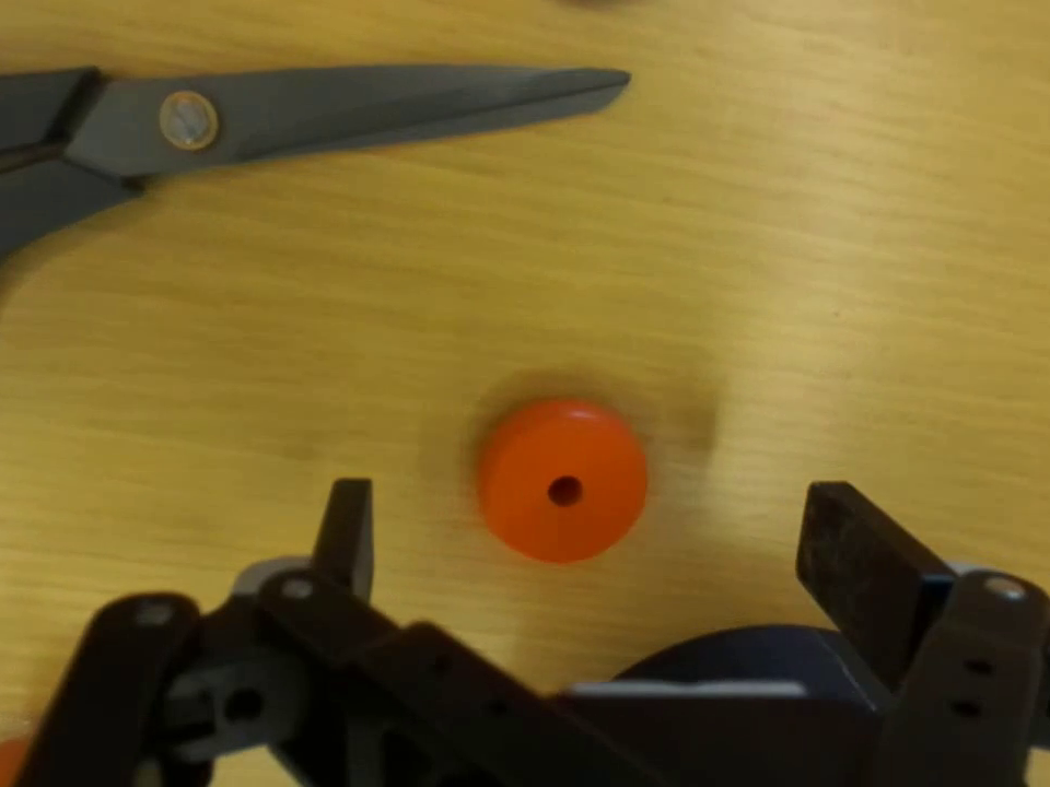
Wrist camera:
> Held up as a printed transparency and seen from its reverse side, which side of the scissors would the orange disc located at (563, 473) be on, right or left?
Left
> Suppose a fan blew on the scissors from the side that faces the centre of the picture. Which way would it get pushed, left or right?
Left
